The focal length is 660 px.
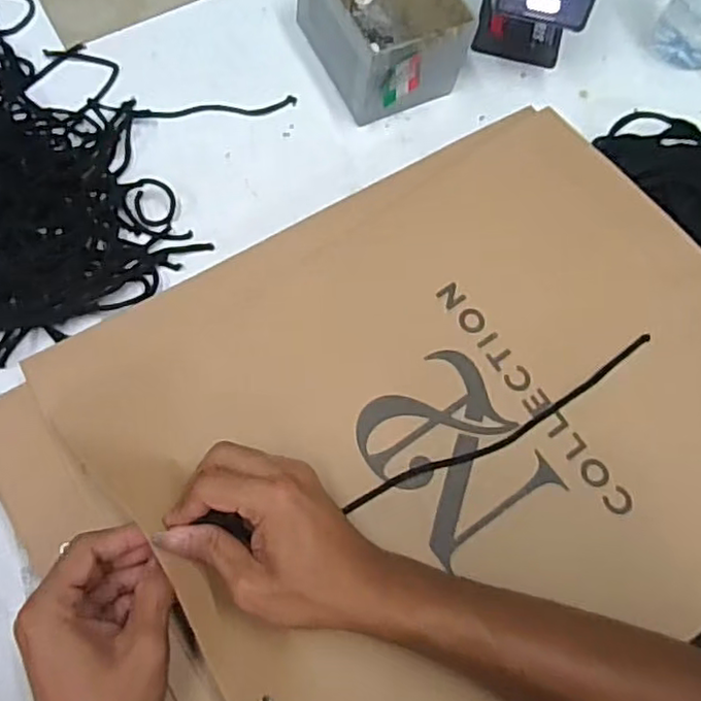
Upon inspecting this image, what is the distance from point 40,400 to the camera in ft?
1.374

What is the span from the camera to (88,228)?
0.512 meters

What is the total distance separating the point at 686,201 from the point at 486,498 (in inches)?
11.47

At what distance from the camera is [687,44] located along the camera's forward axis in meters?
0.648

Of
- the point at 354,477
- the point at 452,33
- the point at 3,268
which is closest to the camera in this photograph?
the point at 354,477

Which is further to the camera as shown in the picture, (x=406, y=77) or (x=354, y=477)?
(x=406, y=77)

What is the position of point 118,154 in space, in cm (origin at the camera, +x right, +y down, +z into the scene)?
(-20.2, -16.9, 54.8)

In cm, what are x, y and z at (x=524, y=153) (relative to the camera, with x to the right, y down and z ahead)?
(12.3, -14.5, 50.7)

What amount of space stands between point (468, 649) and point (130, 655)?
0.562 ft

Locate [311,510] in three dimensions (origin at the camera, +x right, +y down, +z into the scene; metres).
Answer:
(-0.023, 0.086, 0.359)

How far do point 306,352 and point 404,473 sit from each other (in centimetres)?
10.5

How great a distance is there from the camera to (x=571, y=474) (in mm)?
453

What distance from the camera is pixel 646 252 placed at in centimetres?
48.7

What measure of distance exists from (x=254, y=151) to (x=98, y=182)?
0.137m

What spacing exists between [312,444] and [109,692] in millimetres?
190

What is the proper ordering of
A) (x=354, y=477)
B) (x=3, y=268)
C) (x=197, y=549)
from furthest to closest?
(x=3, y=268) > (x=354, y=477) > (x=197, y=549)

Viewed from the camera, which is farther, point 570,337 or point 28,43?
point 28,43

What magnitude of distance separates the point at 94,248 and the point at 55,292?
0.155 ft

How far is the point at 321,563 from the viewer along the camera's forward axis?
34.9 cm

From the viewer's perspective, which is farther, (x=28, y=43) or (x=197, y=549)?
(x=28, y=43)

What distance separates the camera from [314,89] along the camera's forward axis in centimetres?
59.8

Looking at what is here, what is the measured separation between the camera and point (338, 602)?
347 mm

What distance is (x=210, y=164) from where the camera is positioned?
56.4 centimetres
